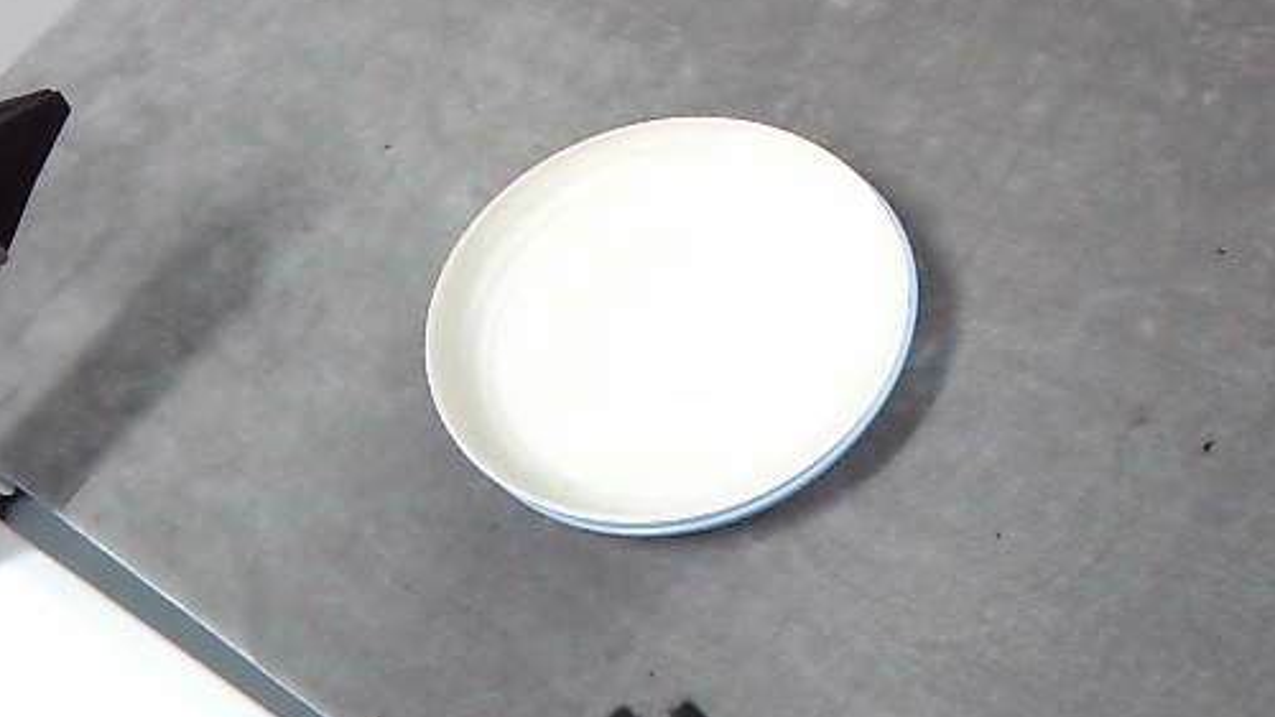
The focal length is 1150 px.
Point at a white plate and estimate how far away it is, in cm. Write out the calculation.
Pixel: (671, 317)
Edge pixels: (506, 486), (834, 158)
Span in the image = sqrt((834 - 506)^2 + (486 - 158)^2) = 464 px
Actual span: about 19.6 cm
Depth = focal length * actual span / span in the image = 1150 * 19.6 / 464 = 48.6 cm
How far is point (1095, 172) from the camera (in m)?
0.485
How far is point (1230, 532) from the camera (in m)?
0.397
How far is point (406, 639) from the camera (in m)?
0.467
